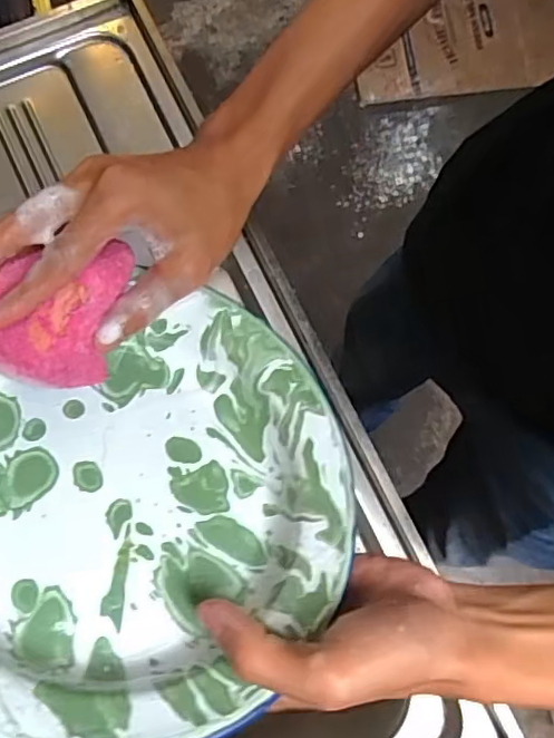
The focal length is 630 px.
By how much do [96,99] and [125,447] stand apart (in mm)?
424

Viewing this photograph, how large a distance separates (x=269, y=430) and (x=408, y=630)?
0.11 m

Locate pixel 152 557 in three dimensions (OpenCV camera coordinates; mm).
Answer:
(-57, 85, 275)

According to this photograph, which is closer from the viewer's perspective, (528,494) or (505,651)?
(505,651)

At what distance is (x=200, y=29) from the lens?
4.855 feet

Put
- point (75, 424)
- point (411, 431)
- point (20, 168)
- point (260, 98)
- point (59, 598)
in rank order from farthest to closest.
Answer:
1. point (411, 431)
2. point (20, 168)
3. point (260, 98)
4. point (75, 424)
5. point (59, 598)

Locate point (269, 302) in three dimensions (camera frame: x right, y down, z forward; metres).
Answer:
(-0.010, -0.060, 0.576)

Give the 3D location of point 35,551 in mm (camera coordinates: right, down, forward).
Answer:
(-105, 79, 259)

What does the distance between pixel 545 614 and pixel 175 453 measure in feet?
0.58

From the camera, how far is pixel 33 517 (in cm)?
26.5

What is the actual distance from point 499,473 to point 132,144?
1.519ft

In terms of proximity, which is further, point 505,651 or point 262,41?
point 262,41

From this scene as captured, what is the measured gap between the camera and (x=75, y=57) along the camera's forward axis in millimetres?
590

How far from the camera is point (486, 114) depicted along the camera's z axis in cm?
157.2

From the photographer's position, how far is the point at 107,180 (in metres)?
0.27

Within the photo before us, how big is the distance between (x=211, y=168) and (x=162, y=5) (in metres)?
1.38

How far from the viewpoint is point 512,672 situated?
26.6 centimetres

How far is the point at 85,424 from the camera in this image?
29.2 centimetres

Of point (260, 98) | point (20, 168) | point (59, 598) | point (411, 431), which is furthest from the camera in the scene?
point (411, 431)

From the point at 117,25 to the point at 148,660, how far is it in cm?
57.9

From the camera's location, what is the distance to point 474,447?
64.2 cm

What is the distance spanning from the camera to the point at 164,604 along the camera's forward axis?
26.9 centimetres
